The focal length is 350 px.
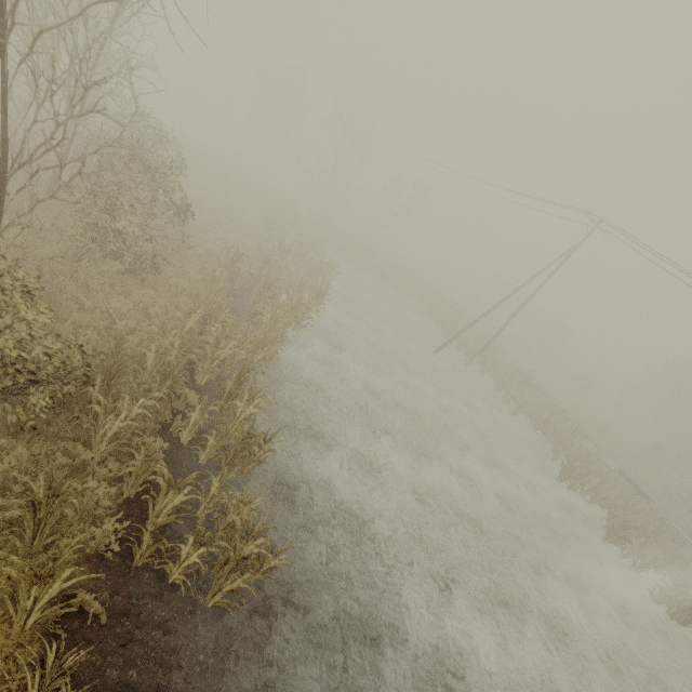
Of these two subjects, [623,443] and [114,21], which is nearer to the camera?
[114,21]

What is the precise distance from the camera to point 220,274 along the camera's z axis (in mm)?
12031

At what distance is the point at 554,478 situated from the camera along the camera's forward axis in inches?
757

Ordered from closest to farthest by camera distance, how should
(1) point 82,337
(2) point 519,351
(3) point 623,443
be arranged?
(1) point 82,337, (3) point 623,443, (2) point 519,351

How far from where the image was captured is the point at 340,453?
10828 millimetres

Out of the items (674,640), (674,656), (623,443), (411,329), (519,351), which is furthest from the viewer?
(519,351)

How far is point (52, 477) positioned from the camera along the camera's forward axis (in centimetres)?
443

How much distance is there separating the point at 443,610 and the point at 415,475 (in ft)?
13.8

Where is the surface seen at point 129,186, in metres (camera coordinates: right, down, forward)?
(-7.06, -5.19, 11.27)

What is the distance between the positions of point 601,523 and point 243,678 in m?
20.1

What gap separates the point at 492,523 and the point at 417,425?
4522mm

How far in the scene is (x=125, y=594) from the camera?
5379 mm

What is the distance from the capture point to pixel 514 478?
16.6 metres

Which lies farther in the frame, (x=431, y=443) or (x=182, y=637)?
(x=431, y=443)

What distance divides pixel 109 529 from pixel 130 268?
26.8ft

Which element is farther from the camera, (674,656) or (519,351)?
(519,351)

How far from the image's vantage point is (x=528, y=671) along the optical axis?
8.59 metres

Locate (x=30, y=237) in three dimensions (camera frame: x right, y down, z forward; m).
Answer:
(-9.42, -3.25, 10.34)

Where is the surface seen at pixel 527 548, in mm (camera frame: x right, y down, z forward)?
(6662, 7457, 12727)

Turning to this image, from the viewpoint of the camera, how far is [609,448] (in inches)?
1164
